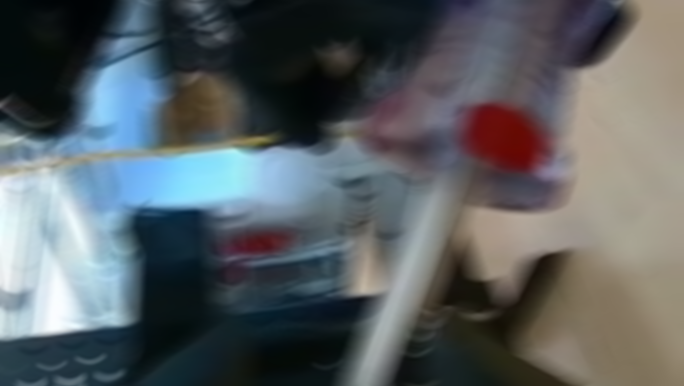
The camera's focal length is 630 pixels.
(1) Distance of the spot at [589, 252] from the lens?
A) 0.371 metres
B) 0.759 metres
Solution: A
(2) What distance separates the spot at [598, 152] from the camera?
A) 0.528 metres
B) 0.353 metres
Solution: B
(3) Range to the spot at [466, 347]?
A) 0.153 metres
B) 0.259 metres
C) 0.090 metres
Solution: C
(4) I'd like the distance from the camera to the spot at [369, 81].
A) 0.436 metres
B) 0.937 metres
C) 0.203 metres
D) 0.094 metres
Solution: C
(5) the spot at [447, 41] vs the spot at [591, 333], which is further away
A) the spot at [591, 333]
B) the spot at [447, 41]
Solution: A
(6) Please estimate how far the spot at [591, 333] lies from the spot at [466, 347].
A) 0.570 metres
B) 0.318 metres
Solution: B
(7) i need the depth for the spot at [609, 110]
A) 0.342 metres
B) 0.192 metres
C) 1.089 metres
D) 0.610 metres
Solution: A
